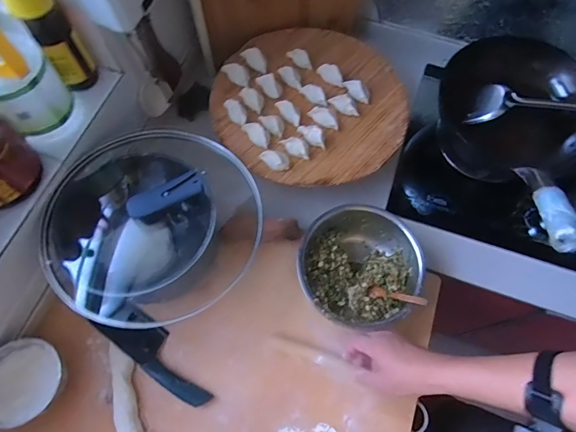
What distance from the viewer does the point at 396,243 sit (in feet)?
2.31

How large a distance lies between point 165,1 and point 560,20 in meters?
0.81

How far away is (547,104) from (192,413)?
2.814 feet

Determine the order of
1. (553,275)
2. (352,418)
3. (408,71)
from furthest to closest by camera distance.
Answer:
(408,71)
(553,275)
(352,418)

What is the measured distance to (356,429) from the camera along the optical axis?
61.7 centimetres

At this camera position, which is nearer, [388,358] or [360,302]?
[388,358]

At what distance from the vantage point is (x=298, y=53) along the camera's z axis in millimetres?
783

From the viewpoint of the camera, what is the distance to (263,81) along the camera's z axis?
2.501 feet

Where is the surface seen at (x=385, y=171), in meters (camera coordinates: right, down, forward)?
(0.215, -0.097, 0.838)

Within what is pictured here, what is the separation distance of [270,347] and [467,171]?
554 millimetres

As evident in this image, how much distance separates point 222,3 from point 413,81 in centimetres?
49.8

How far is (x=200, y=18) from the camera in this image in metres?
0.80

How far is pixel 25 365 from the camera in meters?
0.63

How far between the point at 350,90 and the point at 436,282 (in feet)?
1.33

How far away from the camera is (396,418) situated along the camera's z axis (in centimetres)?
61.8

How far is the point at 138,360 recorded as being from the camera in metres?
0.65

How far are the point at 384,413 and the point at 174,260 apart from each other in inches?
17.30

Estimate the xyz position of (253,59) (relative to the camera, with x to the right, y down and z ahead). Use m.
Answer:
(-0.068, -0.315, 0.789)

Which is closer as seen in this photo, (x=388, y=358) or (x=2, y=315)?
(x=388, y=358)

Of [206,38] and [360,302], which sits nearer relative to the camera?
[360,302]

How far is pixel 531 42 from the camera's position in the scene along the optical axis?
714 millimetres

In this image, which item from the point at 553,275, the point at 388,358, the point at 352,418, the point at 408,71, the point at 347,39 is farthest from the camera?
the point at 408,71

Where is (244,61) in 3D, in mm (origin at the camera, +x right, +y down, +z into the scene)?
(-87, -314, 799)
